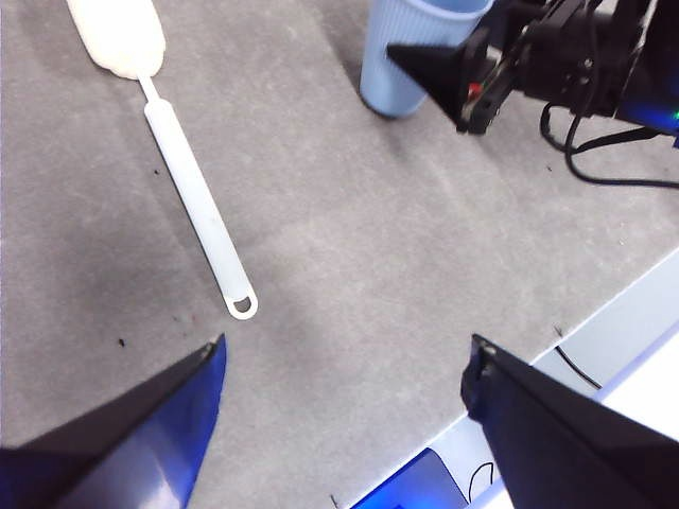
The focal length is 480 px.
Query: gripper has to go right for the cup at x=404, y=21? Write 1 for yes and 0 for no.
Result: 1
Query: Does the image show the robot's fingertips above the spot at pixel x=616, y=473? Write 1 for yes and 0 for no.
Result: 1
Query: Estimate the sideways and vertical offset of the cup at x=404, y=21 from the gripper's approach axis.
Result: Right by 3.9 centimetres, up by 10.5 centimetres
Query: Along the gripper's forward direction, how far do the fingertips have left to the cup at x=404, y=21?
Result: Around 24.9 centimetres
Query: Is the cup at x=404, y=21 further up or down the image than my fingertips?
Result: Up
